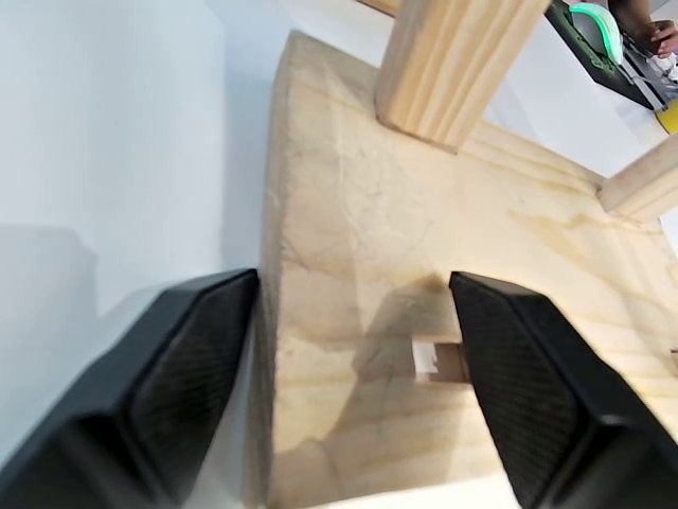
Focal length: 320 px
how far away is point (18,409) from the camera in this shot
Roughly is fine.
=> 3 inches
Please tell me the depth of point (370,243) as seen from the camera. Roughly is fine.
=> 4 inches
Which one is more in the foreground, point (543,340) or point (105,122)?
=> point (543,340)
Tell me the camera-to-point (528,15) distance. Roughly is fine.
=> 4 inches
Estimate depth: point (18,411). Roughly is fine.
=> 3 inches
